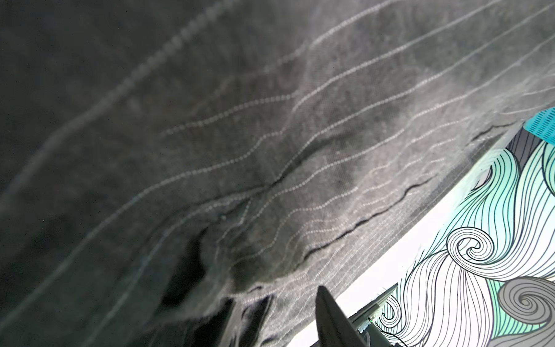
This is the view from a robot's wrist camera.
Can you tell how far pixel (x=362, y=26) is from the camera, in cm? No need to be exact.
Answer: 5 cm.
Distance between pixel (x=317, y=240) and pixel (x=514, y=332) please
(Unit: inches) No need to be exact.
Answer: Straight line: 32 in.
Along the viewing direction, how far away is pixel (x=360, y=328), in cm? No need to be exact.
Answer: It's 45 cm away.
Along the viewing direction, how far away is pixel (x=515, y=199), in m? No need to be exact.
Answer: 0.57 m, roughly.
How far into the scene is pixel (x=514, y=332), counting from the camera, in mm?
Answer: The camera is 535 mm from pixel (x=514, y=332).
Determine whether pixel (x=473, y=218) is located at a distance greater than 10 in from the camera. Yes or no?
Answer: Yes.
